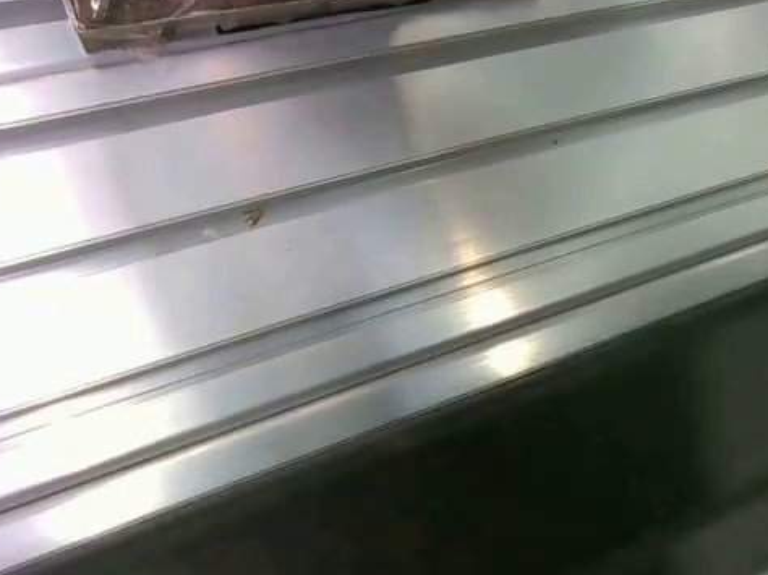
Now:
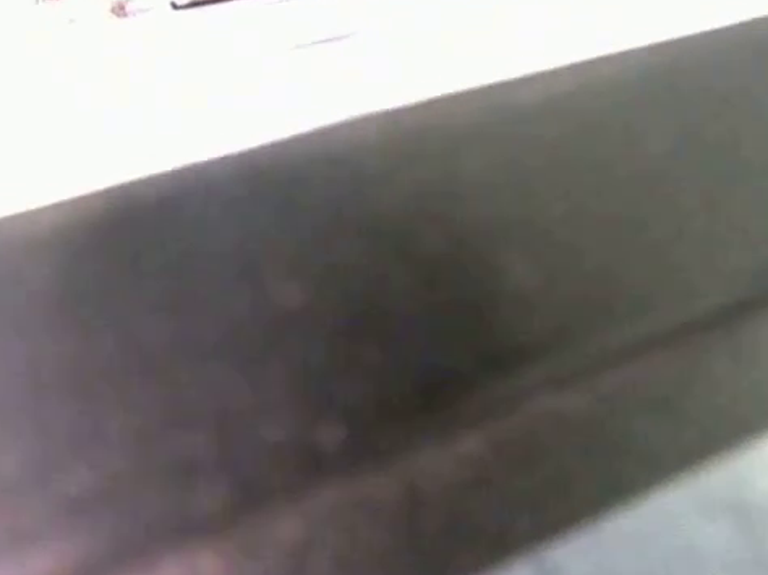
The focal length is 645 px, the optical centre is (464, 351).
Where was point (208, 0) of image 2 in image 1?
[252, 25]
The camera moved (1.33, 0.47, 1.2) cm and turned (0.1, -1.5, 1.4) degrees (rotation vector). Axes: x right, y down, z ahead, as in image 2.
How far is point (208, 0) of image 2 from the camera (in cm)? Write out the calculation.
In image 1: (252, 25)
Lens distortion: small
Corrected for the turn = (252, 25) rotated by (-0.1, 1.5, -1.4) degrees = (263, 34)
Shift in x = 263 − 208 = 55 px
Pixels from centre = 263 − 464 = -201 px
Depth = (focal length × move right − pixels from centre × move ahead) / shift = (645 × 1.33 − (-201) × 1.2) / 55 = (857.85 − (-241.2)) / 55 = 1099.05 / 55 = 20.0 cm
